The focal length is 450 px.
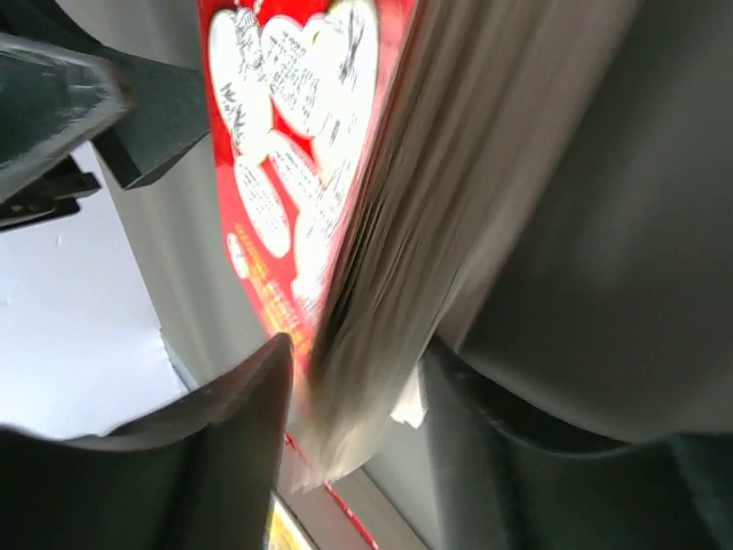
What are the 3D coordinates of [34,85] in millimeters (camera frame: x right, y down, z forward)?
(-96, -56, 129)

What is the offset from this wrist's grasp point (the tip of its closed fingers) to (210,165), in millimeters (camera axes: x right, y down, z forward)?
(-84, -83, 101)

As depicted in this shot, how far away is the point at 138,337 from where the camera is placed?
738 millimetres

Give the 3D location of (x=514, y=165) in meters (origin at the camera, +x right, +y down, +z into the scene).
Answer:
(0.033, -0.025, 0.099)

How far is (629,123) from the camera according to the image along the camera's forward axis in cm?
7.8

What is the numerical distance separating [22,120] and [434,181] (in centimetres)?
12.5

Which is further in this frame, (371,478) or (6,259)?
(6,259)

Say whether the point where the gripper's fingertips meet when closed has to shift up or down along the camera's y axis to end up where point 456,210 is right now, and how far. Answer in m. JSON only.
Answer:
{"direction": "up", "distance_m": 0.037}

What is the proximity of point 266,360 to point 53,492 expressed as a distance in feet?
0.245

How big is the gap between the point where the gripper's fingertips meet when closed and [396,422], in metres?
0.069

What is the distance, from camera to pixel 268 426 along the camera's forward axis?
0.107 meters

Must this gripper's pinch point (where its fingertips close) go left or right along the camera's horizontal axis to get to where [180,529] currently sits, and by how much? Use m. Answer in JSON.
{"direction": "left", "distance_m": 0.022}

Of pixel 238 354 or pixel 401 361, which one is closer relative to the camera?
pixel 401 361

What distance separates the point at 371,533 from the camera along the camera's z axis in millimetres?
240

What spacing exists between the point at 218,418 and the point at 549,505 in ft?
0.175

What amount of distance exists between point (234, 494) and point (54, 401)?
0.790 m

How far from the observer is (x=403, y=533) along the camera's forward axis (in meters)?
0.240

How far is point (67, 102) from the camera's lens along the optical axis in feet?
0.425

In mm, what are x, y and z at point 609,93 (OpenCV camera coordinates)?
(43, -33, 79)

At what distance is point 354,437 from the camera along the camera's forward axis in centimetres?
14.7

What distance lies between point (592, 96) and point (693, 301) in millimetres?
42

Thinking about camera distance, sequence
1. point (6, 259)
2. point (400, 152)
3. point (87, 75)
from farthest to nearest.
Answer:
point (6, 259) > point (87, 75) > point (400, 152)

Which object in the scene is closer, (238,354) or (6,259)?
(238,354)

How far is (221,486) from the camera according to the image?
7.2 cm

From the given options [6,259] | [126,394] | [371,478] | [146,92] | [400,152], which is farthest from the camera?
[126,394]

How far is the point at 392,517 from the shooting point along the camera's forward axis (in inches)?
9.65

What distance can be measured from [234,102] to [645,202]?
0.127 meters
